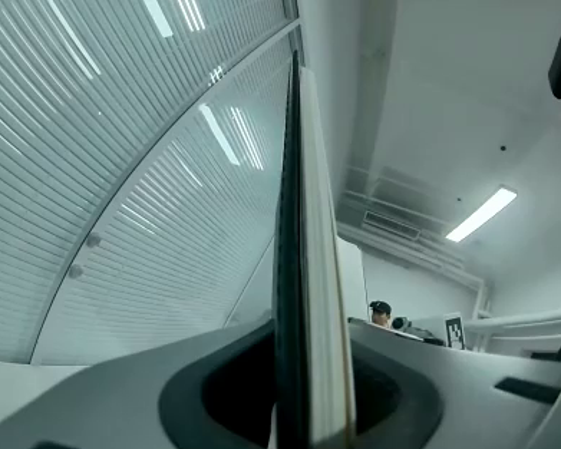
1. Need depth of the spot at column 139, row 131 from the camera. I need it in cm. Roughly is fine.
approx. 56cm
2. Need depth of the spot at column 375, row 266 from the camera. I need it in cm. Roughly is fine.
approx. 402cm
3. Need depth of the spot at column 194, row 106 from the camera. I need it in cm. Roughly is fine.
approx. 68cm
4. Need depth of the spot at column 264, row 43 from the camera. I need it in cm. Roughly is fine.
approx. 78cm
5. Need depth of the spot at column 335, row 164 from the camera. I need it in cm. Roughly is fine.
approx. 260cm
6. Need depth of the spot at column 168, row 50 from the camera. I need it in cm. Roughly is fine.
approx. 50cm
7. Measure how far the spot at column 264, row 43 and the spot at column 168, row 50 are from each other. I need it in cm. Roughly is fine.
approx. 47cm
